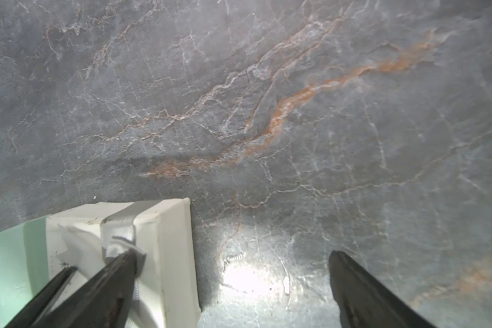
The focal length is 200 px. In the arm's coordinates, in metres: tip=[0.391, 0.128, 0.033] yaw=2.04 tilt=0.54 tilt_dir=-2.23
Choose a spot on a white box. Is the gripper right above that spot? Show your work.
White box: pixel (166, 280)
Going straight down, the gripper lands at: (245, 240)
Offset right in the picture ~ -0.031 m
Offset up in the picture ~ -0.009 m
Picture right, in the arm's axes = (cos(yaw), sin(yaw)) = (cos(2.04), sin(2.04)) = (-0.452, 0.892)
Picture up, in the arm's axes = (-sin(yaw), cos(yaw)) = (-0.892, -0.452)
Move = offset right * picture right + offset up * picture up = -0.031 * (-0.452, 0.892) + (-0.009) * (-0.892, -0.452) = (0.022, -0.024) m
Target = tip + move = (0.391, 0.128) + (0.022, -0.024) = (0.413, 0.104) m
Distance to move = sqrt(0.022**2 + (-0.024)**2) = 0.033 m
Lined up (within 0.02 m)? 0.033 >= 0.02, so no
